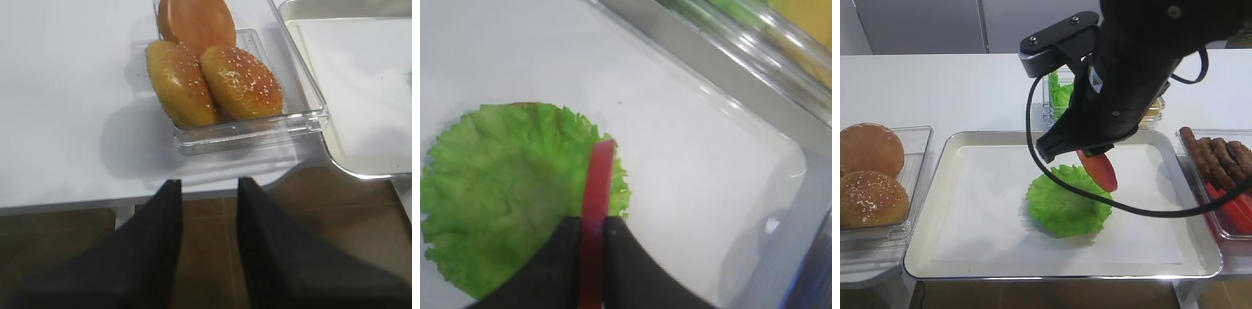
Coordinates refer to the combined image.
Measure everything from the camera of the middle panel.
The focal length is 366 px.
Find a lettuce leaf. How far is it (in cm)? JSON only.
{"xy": [501, 203], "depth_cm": 20.4}
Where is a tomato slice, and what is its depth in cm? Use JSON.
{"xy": [596, 225], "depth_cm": 11.5}
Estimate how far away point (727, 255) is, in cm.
25.1
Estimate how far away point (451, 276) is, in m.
0.195
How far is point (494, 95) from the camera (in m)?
0.225
